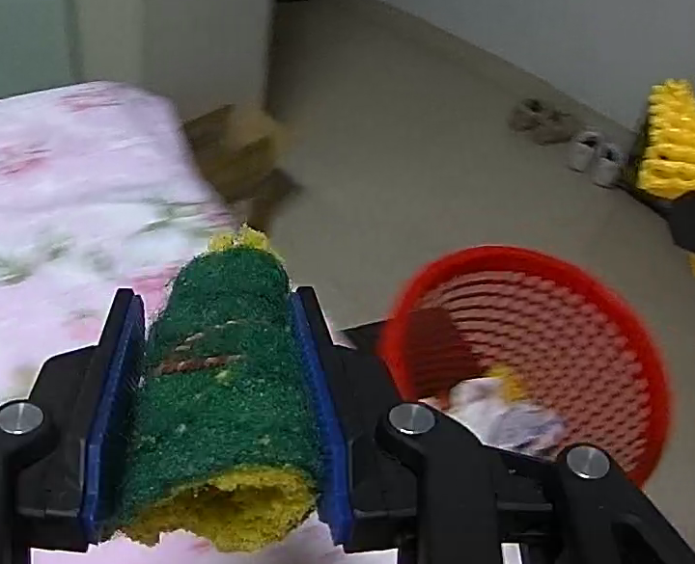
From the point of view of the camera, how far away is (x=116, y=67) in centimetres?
103.9

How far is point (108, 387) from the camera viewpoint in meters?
0.086

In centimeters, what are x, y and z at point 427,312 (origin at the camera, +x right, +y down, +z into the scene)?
(5.6, 2.3, 41.7)

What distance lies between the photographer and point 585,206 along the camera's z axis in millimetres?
1627

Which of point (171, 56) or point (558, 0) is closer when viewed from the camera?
point (171, 56)

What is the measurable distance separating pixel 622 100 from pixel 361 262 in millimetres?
1150

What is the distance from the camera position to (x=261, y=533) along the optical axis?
94mm

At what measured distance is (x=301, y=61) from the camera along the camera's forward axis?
1.938m

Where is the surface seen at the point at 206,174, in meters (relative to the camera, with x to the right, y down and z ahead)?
(-0.267, -0.204, 1.092)

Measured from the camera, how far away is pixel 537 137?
181.1cm

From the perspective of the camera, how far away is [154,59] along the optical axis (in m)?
0.995

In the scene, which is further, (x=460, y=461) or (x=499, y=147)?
(x=499, y=147)

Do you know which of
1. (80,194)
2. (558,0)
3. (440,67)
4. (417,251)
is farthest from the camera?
(440,67)

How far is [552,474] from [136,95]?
0.508 metres

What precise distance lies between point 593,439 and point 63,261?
1.287 feet

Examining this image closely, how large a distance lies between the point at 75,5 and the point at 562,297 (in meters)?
1.099

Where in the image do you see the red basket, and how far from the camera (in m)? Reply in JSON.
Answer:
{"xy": [548, 334], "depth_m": 0.455}

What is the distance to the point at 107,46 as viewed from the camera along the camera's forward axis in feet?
3.365
